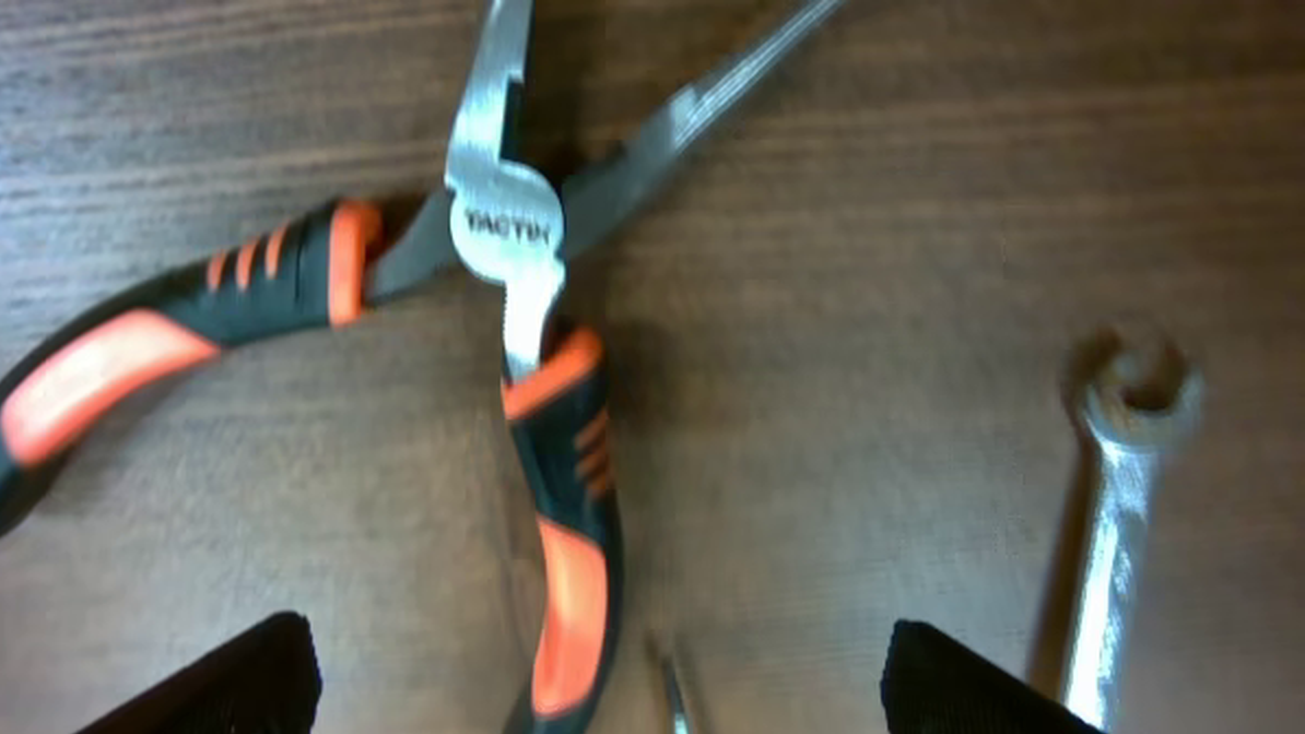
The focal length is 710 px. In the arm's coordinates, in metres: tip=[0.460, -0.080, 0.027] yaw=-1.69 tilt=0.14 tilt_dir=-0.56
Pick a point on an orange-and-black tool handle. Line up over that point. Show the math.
Orange-and-black tool handle: at (278, 285)
Where the gripper would land: (591, 572)
Offset right in the image ≈ -0.044 m
Offset up in the image ≈ 0.046 m
Image right, in the arm's axes = (cos(yaw), sin(yaw)) = (cos(-1.69), sin(-1.69)) = (-0.119, -0.993)
Image up, in the arm's axes = (-sin(yaw), cos(yaw)) = (0.993, -0.119)
Move = offset right × image right + offset up × image up = -0.044 × (-0.119, -0.993) + 0.046 × (0.993, -0.119) = (0.051, 0.038) m
New position = tip + move = (0.460, -0.080) + (0.051, 0.038) = (0.511, -0.042) m
Distance to move = √(0.051² + 0.038²) = 0.064 m
Lined up before moving (within 0.02 m)? 0.064 ≥ 0.02, so no
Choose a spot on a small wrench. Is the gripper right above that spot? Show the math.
Small wrench: at (1137, 429)
Where the gripper would land: (591, 572)
Offset right in the image ≈ 0.099 m
Offset up in the image ≈ 0.017 m
Image right, in the arm's axes = (cos(yaw), sin(yaw)) = (cos(-1.69), sin(-1.69)) = (-0.119, -0.993)
Image up, in the arm's axes = (-sin(yaw), cos(yaw)) = (0.993, -0.119)
Move = offset right × image right + offset up × image up = 0.099 × (-0.119, -0.993) + 0.017 × (0.993, -0.119) = (0.005, -0.100) m
New position = tip + move = (0.460, -0.080) + (0.005, -0.100) = (0.465, -0.180) m
Distance to move = √(0.005² + (-0.100)²) = 0.100 m
Lined up (within 0.02 m)? 0.100 ≥ 0.02, so no
